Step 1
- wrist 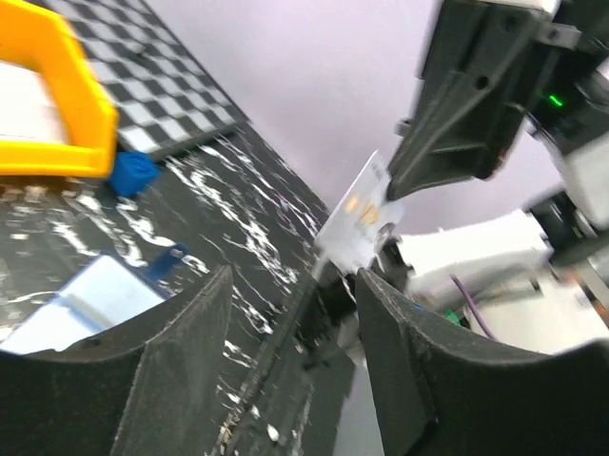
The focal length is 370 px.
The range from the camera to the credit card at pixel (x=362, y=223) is 0.206 metres.
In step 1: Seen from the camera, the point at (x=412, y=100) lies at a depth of 0.667 metres.
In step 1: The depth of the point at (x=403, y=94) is 0.666 metres.
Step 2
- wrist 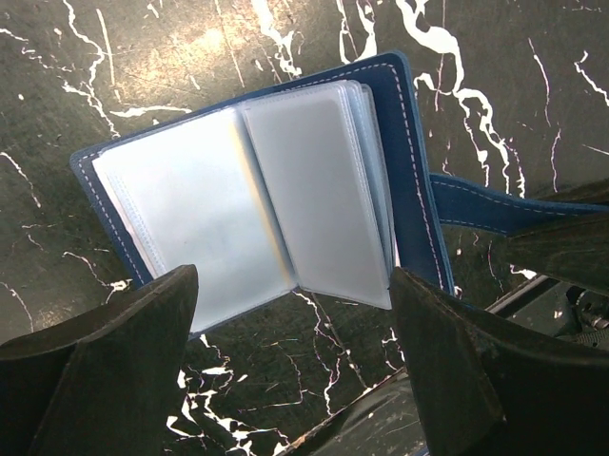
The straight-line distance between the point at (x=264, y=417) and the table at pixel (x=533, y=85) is 0.255 metres.
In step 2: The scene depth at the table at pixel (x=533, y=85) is 0.217 metres.
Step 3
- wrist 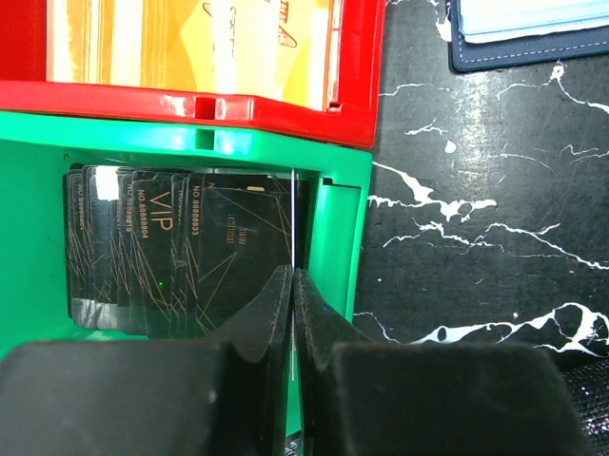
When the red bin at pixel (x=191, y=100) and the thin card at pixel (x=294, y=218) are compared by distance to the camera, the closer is the red bin.
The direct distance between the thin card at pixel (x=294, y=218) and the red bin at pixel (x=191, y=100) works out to 0.071 metres.
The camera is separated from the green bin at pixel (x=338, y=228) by 0.161 metres.
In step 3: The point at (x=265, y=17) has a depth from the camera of 0.183 metres.
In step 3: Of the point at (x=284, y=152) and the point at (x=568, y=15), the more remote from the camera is the point at (x=568, y=15).
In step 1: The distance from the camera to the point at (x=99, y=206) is 0.395 metres.
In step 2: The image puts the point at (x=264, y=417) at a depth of 0.225 metres.
